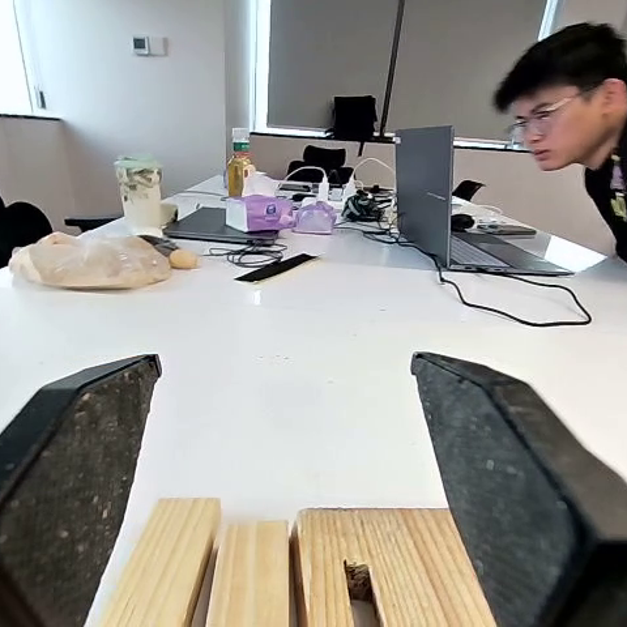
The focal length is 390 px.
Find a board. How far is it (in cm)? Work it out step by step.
Location: (250, 594)
Edges: (214, 574), (289, 574)
Apparent size = 289 - 214 = 75 px
Real size ≈ 3.4 cm
Depth = focal length * real size / apparent size = 390 * 3.4 / 75 = 17.7 cm
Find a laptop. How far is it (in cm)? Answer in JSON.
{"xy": [429, 196], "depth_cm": 77.4}
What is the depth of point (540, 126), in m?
0.81
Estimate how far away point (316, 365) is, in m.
0.40
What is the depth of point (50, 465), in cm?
5.9
